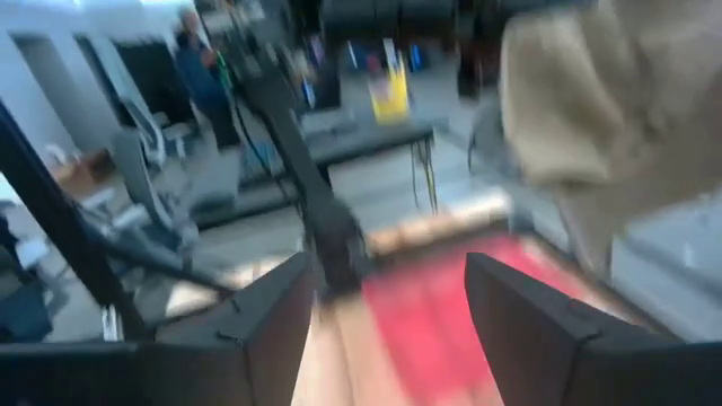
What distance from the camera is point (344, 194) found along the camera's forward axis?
10.209ft

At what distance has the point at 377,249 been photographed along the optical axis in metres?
0.747

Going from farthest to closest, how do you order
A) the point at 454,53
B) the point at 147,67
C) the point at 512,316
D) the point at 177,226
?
the point at 147,67 > the point at 177,226 > the point at 454,53 > the point at 512,316

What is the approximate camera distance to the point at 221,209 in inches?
37.75

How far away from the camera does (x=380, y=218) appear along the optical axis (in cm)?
262.9

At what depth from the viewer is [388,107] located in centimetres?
105.5

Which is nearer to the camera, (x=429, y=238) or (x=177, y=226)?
(x=429, y=238)

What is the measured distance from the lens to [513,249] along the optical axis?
2.057 ft

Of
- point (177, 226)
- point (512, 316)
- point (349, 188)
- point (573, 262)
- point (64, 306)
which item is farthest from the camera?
point (349, 188)

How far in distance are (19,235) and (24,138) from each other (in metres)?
1.577

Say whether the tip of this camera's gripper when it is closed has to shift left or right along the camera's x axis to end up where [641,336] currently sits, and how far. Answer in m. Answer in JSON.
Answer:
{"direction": "right", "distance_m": 0.037}

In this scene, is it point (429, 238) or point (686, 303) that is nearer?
point (429, 238)

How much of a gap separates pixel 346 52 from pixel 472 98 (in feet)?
0.390

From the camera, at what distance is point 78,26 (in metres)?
3.932

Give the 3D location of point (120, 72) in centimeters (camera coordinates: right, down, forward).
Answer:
(-252.4, -141.3, 383.0)

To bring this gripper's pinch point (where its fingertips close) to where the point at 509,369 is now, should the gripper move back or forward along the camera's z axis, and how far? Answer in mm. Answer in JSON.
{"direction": "back", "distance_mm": 27}

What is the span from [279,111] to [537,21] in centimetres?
39.6

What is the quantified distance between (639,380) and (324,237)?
1.839ft

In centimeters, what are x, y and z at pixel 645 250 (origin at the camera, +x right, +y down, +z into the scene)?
(142.2, 22.2, 178.5)

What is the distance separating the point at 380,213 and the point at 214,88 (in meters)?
2.026

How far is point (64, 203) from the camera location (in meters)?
0.510

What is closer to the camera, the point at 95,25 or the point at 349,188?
the point at 349,188

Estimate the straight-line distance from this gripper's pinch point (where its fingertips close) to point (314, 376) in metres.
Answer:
0.474

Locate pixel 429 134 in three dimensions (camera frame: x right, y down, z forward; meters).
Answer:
(0.191, -0.192, 0.983)

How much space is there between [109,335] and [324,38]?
1.872 ft

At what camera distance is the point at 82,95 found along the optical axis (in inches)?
166.55

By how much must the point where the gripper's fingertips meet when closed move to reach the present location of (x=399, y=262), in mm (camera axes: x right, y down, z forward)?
(68, 87, 580)
